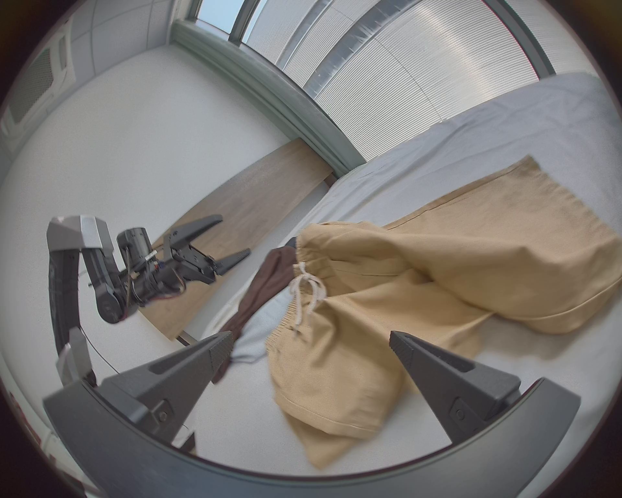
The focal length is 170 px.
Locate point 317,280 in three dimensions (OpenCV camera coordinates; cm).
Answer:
(1.1, 5.2, 27.9)

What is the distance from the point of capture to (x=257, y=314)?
34.2cm

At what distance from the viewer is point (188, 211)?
2.439ft

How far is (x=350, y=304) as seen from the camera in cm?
15.5

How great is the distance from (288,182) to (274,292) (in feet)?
2.879

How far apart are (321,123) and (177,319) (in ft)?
4.716

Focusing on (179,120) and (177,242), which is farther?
(179,120)

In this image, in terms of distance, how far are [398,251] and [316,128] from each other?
1.230 meters

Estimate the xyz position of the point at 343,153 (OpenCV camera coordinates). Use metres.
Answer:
(0.236, -0.688, 1.103)

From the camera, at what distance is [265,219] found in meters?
0.943

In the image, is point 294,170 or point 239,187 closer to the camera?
point 239,187

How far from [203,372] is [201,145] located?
4.097 ft

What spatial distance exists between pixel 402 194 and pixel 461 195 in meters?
0.164

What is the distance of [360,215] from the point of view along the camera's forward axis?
0.441 metres

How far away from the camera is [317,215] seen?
80.0 centimetres

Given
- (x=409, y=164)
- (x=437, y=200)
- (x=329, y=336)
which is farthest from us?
(x=409, y=164)

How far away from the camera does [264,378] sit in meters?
0.229

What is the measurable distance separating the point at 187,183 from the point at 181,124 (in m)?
0.484

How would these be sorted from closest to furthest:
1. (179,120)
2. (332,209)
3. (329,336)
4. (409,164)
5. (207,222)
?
(329,336) → (207,222) → (409,164) → (332,209) → (179,120)

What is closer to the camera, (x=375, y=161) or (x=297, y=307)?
(x=297, y=307)

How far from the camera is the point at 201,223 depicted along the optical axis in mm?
181

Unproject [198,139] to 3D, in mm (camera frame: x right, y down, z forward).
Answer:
(-727, -710, 838)

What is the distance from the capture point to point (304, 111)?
965mm
